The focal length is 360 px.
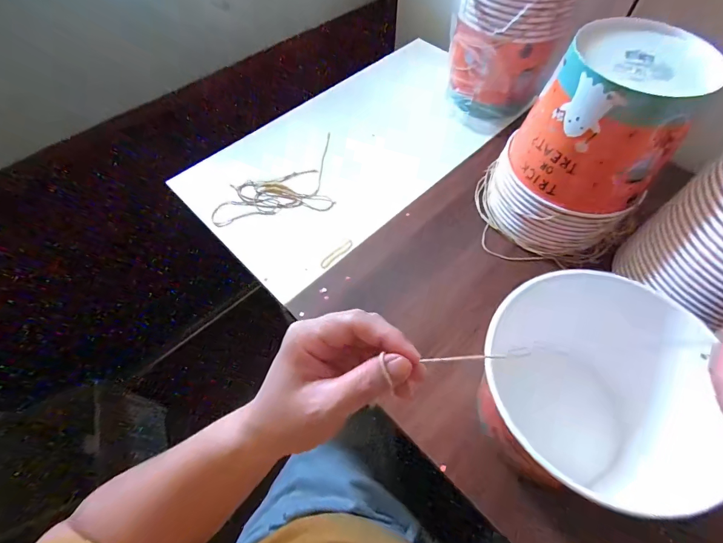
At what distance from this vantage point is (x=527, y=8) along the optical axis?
44.6 centimetres

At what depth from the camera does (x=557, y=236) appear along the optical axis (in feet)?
1.42

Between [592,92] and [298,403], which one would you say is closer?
[298,403]

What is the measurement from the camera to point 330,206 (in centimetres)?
50.7

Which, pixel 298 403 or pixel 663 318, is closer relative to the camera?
pixel 298 403

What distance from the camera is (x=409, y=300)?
0.43 meters

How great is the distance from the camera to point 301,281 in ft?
1.46

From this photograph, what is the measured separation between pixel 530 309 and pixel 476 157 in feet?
1.09

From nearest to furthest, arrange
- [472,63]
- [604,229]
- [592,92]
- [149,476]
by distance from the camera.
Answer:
1. [149,476]
2. [592,92]
3. [604,229]
4. [472,63]

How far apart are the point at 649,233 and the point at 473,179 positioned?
22.3cm

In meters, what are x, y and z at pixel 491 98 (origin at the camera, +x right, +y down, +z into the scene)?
(0.204, -0.272, 0.561)

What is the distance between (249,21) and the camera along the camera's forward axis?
2.170ft

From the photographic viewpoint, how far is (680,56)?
0.33m

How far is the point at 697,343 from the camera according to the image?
0.26 metres

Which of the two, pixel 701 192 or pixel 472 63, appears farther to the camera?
pixel 472 63

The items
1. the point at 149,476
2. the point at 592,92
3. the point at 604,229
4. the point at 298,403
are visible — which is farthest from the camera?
the point at 604,229

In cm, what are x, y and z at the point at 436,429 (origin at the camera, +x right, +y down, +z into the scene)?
(7.7, 16.2, 36.6)

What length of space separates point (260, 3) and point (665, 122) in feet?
2.22

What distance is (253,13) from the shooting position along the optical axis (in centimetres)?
65.8

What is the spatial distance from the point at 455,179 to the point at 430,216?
83 mm

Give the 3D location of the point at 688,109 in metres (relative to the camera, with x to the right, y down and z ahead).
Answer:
(0.284, -0.140, 0.309)

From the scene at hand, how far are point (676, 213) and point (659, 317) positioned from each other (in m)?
0.19

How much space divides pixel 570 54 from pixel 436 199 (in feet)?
0.73
